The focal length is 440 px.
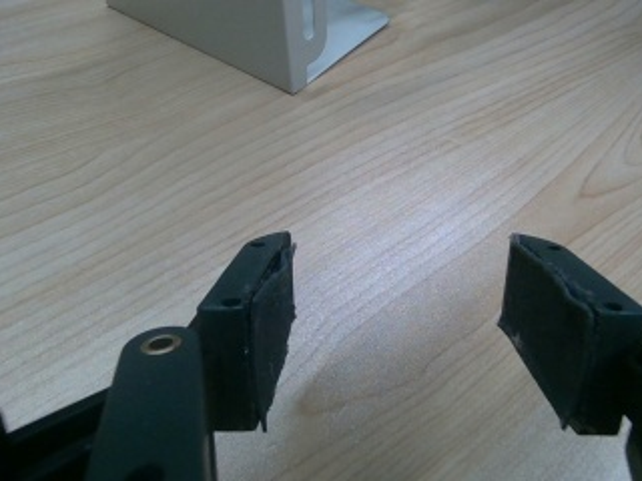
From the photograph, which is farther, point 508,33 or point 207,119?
point 508,33

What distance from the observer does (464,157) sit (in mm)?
172

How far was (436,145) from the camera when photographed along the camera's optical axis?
0.177 m

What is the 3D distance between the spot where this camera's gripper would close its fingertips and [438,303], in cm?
3.0

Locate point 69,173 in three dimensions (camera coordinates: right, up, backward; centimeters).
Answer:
(-9.5, 2.5, -17.2)

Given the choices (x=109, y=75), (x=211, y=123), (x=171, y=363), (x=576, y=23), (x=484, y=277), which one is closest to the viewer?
(x=171, y=363)

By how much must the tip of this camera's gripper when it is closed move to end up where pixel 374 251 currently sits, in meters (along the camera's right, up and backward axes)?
(-0.001, 0.004, -0.034)

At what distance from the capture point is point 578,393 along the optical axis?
0.069 metres

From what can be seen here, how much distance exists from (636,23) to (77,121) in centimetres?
29.8

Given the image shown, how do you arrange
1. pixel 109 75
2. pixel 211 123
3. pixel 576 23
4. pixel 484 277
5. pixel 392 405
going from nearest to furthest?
1. pixel 392 405
2. pixel 484 277
3. pixel 211 123
4. pixel 109 75
5. pixel 576 23

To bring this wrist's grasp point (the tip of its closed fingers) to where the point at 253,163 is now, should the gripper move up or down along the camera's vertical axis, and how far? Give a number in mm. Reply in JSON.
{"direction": "up", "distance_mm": 38}

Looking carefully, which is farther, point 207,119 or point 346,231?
point 207,119

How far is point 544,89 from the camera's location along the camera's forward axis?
199 mm

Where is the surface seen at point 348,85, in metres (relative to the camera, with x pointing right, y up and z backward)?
(0.013, 0.073, -0.204)

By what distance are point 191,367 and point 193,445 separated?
1.4 cm

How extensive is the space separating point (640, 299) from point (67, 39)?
0.280 meters

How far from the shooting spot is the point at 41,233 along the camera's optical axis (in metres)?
0.155

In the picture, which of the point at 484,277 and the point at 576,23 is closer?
the point at 484,277

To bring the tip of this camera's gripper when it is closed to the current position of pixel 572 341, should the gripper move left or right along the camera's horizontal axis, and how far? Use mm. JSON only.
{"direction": "right", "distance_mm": 24}

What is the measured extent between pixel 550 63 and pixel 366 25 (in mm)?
99

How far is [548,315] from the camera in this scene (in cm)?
7.8

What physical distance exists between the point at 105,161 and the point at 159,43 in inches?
3.43

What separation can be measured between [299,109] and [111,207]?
8.6 centimetres

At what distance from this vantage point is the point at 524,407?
0.113 metres

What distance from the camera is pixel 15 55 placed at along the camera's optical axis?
0.223 meters

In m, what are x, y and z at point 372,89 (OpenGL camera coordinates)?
(0.024, 0.070, -0.201)

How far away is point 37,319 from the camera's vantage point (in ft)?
0.444
